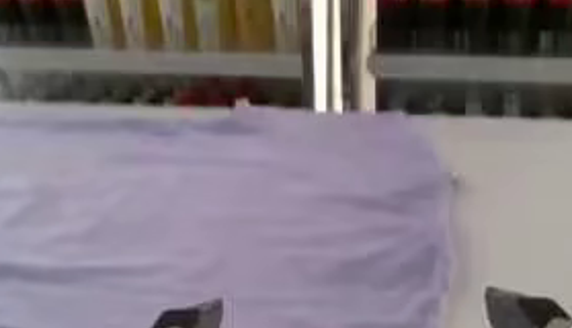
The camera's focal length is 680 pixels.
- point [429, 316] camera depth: 12.4 in
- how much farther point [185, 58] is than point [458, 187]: 17.0 in
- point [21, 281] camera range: 14.0 in
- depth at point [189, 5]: 32.9 in
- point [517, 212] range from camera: 15.0 in
